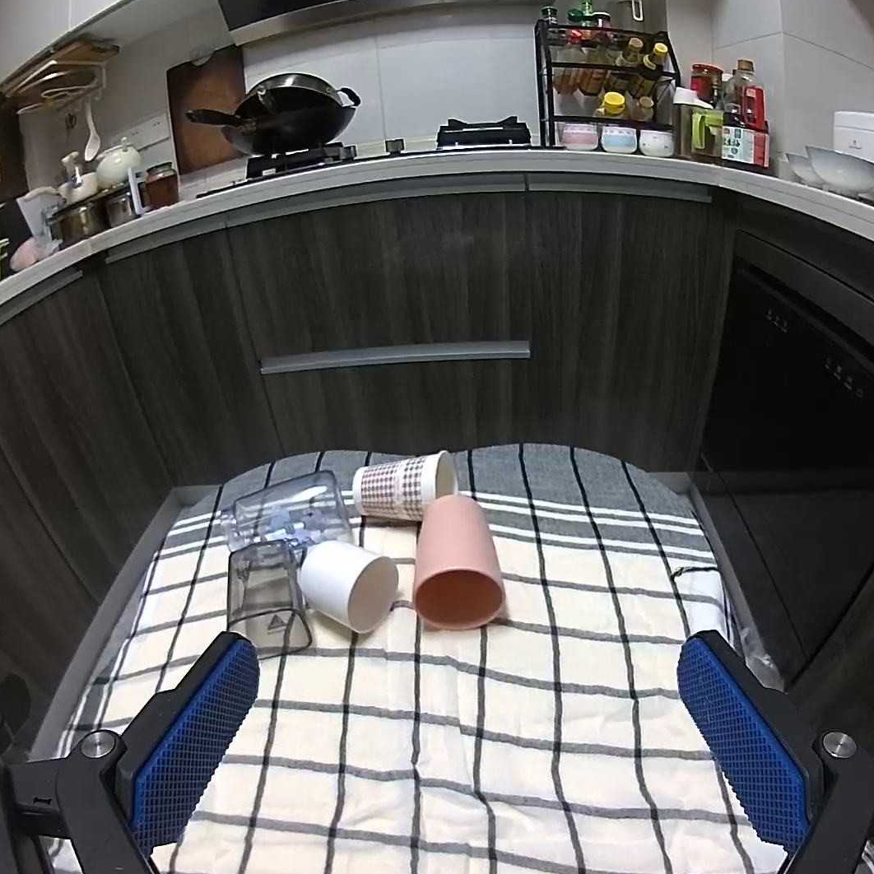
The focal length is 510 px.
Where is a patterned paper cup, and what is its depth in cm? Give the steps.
Position in the image: (403, 484)
Endpoints: (399, 459), (411, 522)
Apparent span = sqrt((411 - 399)^2 + (522 - 459)^2) = 64 px
Physical span: about 6.4 cm
Distance = focal length * physical span / apparent span = 510 * 6.4 / 64 = 51.0 cm
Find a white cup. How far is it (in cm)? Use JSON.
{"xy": [346, 584], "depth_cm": 38.9}
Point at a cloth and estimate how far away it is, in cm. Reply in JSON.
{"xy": [460, 789], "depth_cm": 30.8}
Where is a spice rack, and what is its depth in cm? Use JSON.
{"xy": [605, 90], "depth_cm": 99.6}
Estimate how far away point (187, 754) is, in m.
0.073
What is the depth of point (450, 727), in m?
0.350
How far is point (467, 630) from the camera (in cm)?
42.1
